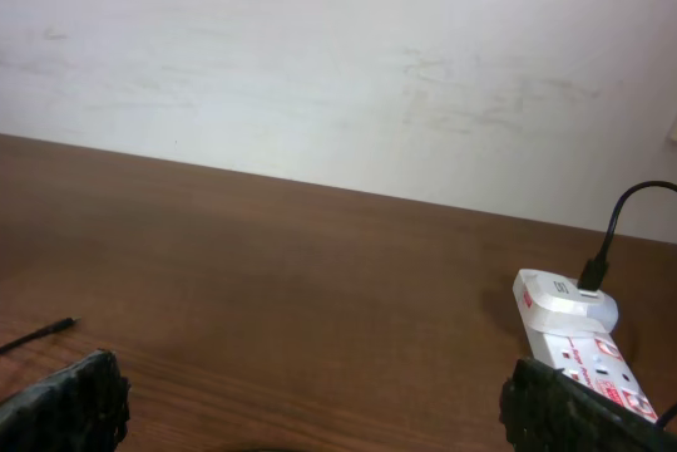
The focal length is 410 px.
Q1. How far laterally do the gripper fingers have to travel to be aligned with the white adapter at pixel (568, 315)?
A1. The left/right gap between the gripper fingers and the white adapter at pixel (568, 315) measures 20.0 centimetres right.

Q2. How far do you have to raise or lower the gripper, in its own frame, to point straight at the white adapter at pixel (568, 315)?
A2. The TCP, moving up or down in the gripper's own frame to center on the white adapter at pixel (568, 315), needs to go 13.1 centimetres down.

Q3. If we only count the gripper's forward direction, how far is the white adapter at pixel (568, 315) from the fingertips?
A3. Counting only the direction the gripper points, the white adapter at pixel (568, 315) is ahead of the jaw tips by 19.6 centimetres.

